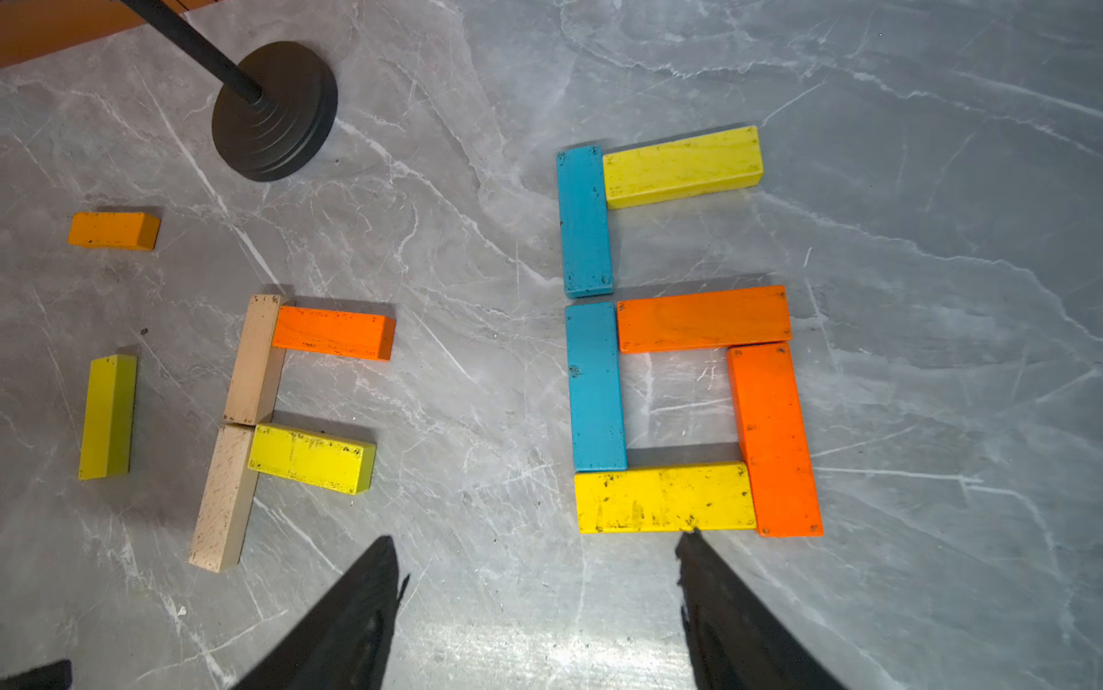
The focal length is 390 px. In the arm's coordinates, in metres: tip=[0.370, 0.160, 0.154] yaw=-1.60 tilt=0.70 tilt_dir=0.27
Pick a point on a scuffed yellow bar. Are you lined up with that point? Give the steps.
Scuffed yellow bar: at (312, 457)
Going straight down, the gripper lands at: (595, 481)
Error right in the picture ≈ -0.189 m
Error up in the picture ≈ 0.006 m
Picture right, in the arm's axes = (cos(yaw), sin(yaw)) = (cos(-1.60), sin(-1.60)) = (-0.029, -1.000)
Picture up, in the arm's axes = (-sin(yaw), cos(yaw)) = (1.000, -0.029)
Move = error right × picture right + error up × picture up = -0.189 × (-0.029, -1.000) + 0.006 × (1.000, -0.029) = (0.011, 0.189) m
Target = tip + move = (0.370, 0.160) + (0.011, 0.189) = (0.381, 0.349) m
Distance to move = √(0.011² + 0.189²) = 0.189 m
Lined up (within 0.02 m)? 0.189 ≥ 0.02, so no
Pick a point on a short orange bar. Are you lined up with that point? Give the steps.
Short orange bar: at (332, 332)
Going straight down, the gripper lands at: (595, 481)
Error right in the picture ≈ -0.183 m
Error up in the picture ≈ 0.087 m
Picture right, in the arm's axes = (cos(yaw), sin(yaw)) = (cos(-1.60), sin(-1.60)) = (-0.029, -1.000)
Picture up, in the arm's axes = (-sin(yaw), cos(yaw)) = (1.000, -0.029)
Move = error right × picture right + error up × picture up = -0.183 × (-0.029, -1.000) + 0.087 × (1.000, -0.029) = (0.092, 0.180) m
Target = tip + move = (0.370, 0.160) + (0.092, 0.180) = (0.462, 0.340) m
Distance to move = √(0.092² + 0.180²) = 0.202 m
Lined up (within 0.02 m)? 0.202 ≥ 0.02, so no
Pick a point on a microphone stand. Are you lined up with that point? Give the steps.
Microphone stand: at (275, 111)
Going straight down, the gripper lands at: (595, 481)
Error right in the picture ≈ -0.254 m
Error up in the picture ≈ 0.258 m
Picture right, in the arm's axes = (cos(yaw), sin(yaw)) = (cos(-1.60), sin(-1.60)) = (-0.029, -1.000)
Picture up, in the arm's axes = (-sin(yaw), cos(yaw)) = (1.000, -0.029)
Move = error right × picture right + error up × picture up = -0.254 × (-0.029, -1.000) + 0.258 × (1.000, -0.029) = (0.265, 0.247) m
Target = tip + move = (0.370, 0.160) + (0.265, 0.247) = (0.635, 0.407) m
Distance to move = √(0.265² + 0.247²) = 0.362 m
Lined up (within 0.02 m)? 0.362 ≥ 0.02, so no
